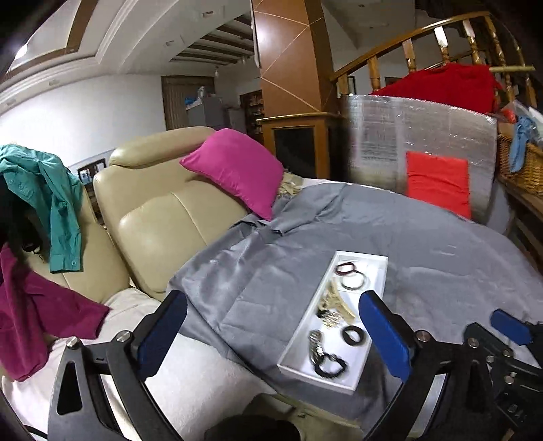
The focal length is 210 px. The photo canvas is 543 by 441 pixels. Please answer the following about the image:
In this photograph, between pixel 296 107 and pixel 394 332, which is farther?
pixel 296 107

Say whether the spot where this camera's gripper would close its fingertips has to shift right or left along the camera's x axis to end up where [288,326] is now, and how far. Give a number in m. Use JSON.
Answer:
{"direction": "right", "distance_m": 0.037}

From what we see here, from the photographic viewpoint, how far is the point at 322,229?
0.733 meters

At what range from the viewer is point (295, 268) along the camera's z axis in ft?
1.836

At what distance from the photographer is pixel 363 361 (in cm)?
26.7

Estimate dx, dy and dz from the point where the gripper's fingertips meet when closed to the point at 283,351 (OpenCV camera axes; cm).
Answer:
(2.4, 19.3, 22.7)

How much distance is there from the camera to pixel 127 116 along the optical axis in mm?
2749

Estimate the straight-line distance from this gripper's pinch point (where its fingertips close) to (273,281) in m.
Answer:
0.409

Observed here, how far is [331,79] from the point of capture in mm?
1014

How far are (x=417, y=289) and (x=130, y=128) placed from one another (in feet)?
14.552

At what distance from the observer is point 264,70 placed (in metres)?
0.990

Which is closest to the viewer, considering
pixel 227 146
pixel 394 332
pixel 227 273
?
pixel 394 332

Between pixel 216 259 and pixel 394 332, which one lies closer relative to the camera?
pixel 394 332

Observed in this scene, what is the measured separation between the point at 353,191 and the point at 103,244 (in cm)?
102.4

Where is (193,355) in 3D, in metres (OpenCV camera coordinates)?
(-0.161, 0.254, 0.361)

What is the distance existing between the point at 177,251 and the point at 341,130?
44.14 inches

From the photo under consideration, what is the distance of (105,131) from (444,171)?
444.4 cm

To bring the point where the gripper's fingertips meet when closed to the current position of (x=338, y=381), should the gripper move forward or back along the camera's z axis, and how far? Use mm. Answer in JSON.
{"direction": "forward", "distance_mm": 140}

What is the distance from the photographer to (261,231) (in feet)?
2.335

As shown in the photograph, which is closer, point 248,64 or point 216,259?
point 216,259

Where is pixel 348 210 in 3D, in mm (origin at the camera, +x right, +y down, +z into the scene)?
(320, -93, 817)

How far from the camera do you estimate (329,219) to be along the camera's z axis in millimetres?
811

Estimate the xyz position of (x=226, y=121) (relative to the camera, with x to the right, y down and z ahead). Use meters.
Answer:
(-1.010, -2.547, 4.215)

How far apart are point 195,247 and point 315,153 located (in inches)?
33.04

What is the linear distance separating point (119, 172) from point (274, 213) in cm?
61.9

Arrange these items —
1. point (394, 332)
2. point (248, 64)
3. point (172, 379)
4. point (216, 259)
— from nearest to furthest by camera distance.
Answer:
point (394, 332) → point (172, 379) → point (216, 259) → point (248, 64)

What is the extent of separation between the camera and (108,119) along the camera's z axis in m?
2.429
